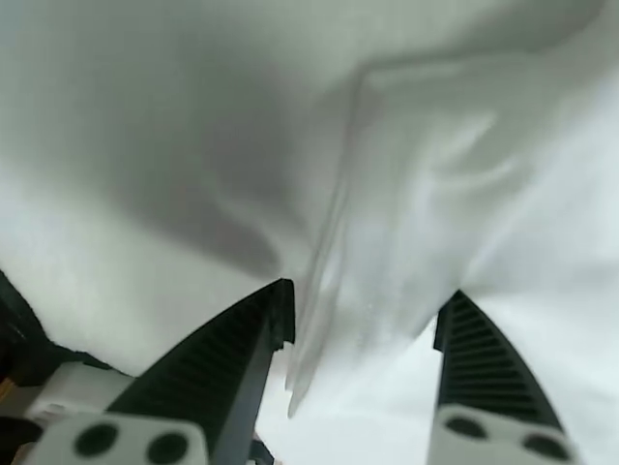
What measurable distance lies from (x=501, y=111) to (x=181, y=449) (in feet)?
0.280

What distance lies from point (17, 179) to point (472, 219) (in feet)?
0.389

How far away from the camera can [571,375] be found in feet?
0.434

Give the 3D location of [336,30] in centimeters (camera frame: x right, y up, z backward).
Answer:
(0.6, 3.8, -8.5)

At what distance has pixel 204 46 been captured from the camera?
9.1 cm

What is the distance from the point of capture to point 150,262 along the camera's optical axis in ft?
0.432

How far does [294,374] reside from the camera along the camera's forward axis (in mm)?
149

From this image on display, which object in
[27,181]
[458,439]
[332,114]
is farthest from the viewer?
[27,181]

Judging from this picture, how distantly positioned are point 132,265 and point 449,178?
0.310 feet

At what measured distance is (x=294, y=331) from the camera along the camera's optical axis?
0.128 m

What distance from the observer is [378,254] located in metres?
0.112

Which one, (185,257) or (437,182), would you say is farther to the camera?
(185,257)

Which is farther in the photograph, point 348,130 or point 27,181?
point 27,181

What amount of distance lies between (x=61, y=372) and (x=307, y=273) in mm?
113

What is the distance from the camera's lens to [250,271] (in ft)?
0.421

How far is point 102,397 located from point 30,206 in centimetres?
8.0

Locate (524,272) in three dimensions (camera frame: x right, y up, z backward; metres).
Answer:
(0.056, -0.012, -0.112)

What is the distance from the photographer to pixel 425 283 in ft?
0.380

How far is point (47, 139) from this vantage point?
110 mm

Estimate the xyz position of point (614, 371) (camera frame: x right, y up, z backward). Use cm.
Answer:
(9.3, -4.3, -13.1)

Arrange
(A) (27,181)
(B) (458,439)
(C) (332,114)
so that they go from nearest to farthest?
1. (B) (458,439)
2. (C) (332,114)
3. (A) (27,181)

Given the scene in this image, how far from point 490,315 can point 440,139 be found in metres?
0.056
